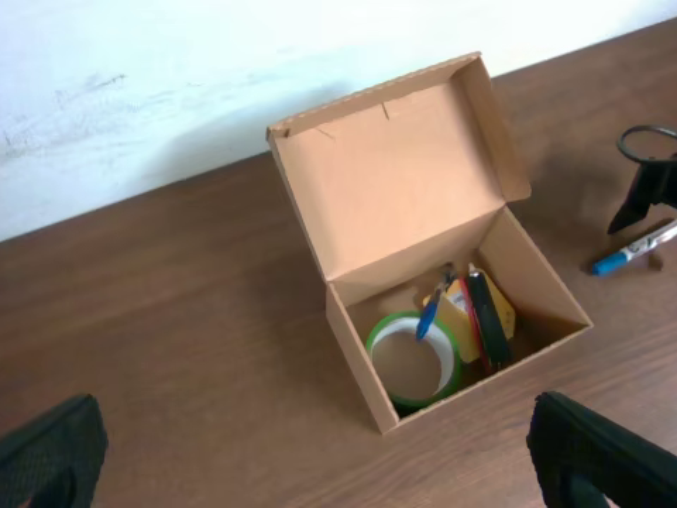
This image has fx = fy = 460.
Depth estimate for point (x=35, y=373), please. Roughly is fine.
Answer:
Approximately 472 millimeters.
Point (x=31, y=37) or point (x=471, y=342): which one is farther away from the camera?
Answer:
Point (x=471, y=342).
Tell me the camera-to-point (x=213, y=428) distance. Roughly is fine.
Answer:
Approximately 451 millimeters.
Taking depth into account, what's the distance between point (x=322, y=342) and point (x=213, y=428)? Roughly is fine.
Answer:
Approximately 139 millimeters.
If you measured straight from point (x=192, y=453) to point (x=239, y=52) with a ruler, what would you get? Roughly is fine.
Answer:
Approximately 396 millimeters.
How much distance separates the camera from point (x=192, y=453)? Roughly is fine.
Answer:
Approximately 440 millimeters.
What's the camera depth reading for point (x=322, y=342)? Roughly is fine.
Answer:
Approximately 490 millimeters.
